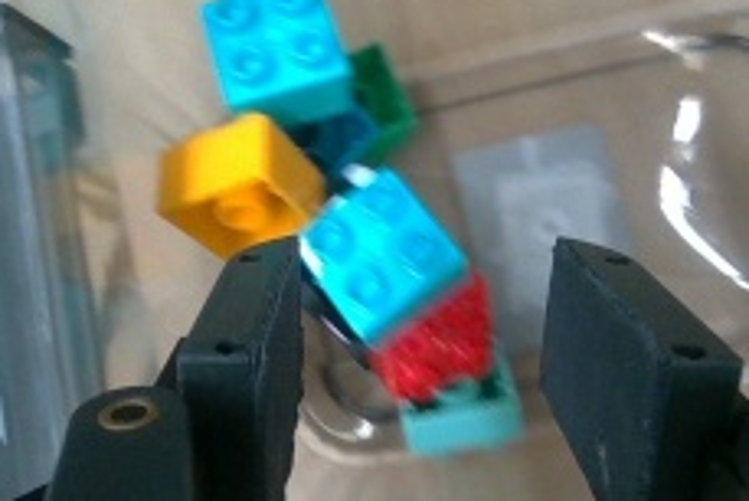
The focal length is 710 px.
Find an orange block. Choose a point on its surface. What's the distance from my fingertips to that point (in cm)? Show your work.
Where the fingertips would meet: at (411, 305), depth ≈ 11.2 cm
Orange block: at (243, 188), depth ≈ 17.4 cm
Forward = object depth − fingertip depth = 17.4 − 11.2 = 6.2 cm
Right of the fingertips ≈ -3.6 cm
Down from the fingertips ≈ -2.5 cm
Distance = √(forward² + right² + down²) = √(6.2² + (-3.6)² + (-2.5)²) = 7.6 cm
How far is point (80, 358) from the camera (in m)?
0.14
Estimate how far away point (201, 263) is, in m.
0.26
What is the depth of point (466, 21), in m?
0.25
